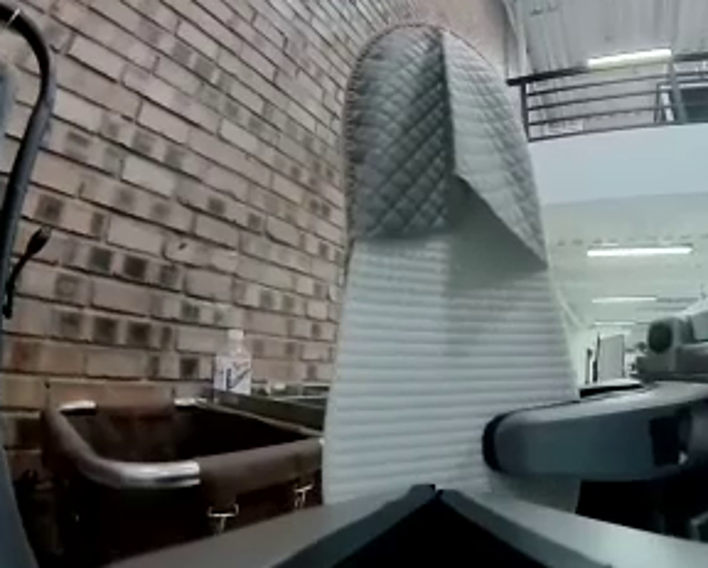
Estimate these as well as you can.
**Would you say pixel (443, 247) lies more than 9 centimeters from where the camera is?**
yes

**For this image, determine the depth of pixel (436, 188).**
15.5 centimeters

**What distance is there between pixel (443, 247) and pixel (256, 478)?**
31.6 centimeters

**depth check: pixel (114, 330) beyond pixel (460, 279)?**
yes

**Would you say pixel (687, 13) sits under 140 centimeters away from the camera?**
no

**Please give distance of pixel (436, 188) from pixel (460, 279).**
4.1 centimeters

